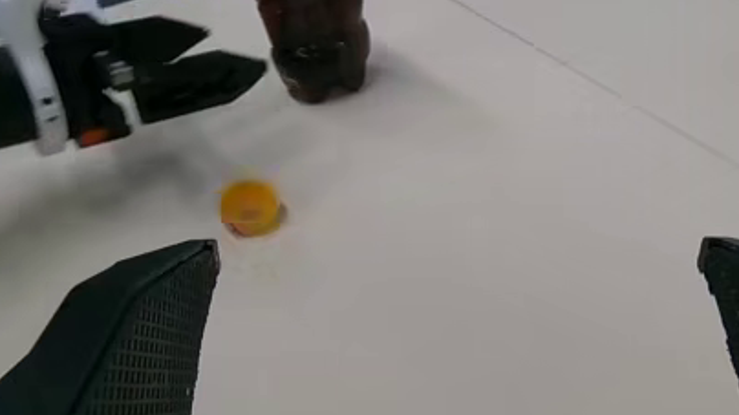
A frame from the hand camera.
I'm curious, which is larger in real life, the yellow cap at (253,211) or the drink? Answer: drink
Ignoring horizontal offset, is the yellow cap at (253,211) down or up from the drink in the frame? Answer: down
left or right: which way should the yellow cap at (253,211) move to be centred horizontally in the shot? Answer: right
